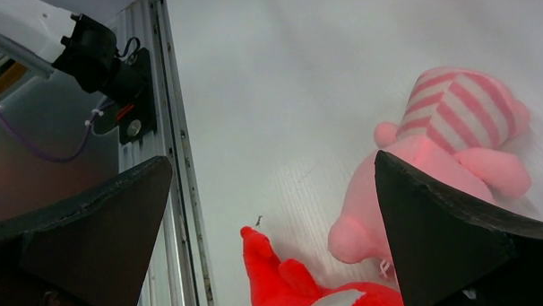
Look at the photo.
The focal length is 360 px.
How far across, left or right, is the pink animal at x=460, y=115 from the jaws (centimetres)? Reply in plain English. Lining my fingers up with the pink animal at x=460, y=115 takes a sideways move of 14.3 cm right.
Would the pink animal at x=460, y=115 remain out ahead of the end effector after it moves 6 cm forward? Yes
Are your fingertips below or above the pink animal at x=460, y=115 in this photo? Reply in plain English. The fingertips appear below the pink animal at x=460, y=115 in the photo.
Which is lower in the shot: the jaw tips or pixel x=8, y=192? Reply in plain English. In the shot, pixel x=8, y=192 appears lower than the jaw tips.
